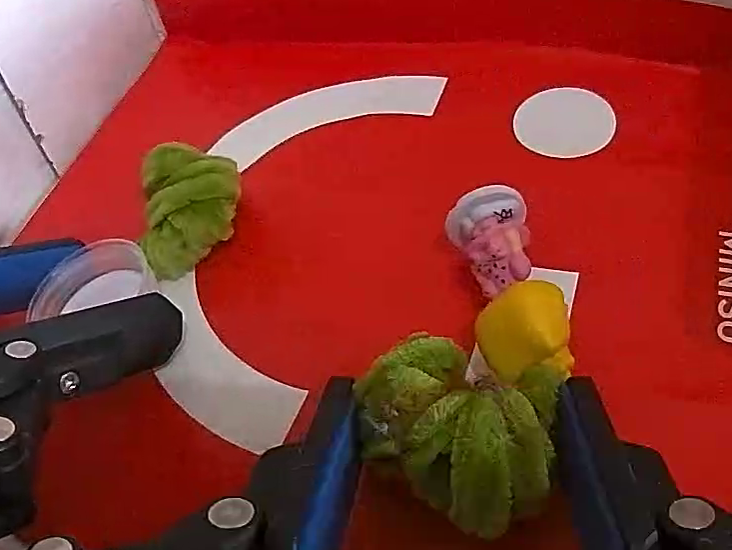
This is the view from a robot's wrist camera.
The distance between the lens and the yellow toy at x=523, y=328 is 0.127m.
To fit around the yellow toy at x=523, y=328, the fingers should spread 0.020m.
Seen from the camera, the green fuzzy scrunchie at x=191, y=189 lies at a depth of 0.155m.
